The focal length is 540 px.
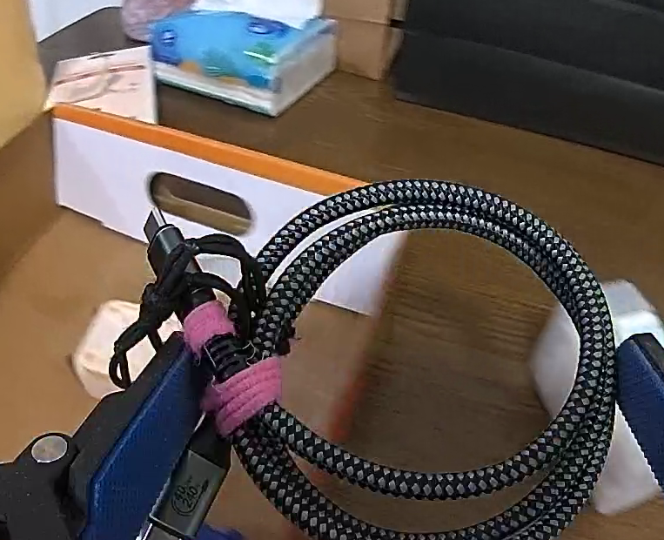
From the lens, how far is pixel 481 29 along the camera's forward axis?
363 mm

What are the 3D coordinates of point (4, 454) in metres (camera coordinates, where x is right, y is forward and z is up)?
(-0.153, 0.205, -0.090)

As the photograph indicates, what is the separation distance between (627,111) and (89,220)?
1.294 feet

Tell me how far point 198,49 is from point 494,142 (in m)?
0.245

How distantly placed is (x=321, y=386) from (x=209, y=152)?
0.399ft

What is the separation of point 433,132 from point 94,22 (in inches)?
17.62

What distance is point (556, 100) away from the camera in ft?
1.227

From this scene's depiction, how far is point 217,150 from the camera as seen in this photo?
0.816ft

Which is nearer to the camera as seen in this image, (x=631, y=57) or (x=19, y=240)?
(x=19, y=240)

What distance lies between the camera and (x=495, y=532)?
0.099 metres

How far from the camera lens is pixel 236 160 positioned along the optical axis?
24.8 centimetres

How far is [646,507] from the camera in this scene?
0.627ft

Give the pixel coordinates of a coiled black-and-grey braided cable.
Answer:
[446, 203]

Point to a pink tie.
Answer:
(239,377)

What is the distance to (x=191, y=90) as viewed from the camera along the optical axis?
16.62 inches

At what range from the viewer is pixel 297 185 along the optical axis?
24.2 cm

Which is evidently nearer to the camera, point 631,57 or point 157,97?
point 631,57

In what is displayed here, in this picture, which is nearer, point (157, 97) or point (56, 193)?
point (56, 193)

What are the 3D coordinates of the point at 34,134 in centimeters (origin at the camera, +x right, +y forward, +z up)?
(-17.4, 26.8, 6.9)

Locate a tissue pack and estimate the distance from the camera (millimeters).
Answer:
(239, 54), 376 millimeters
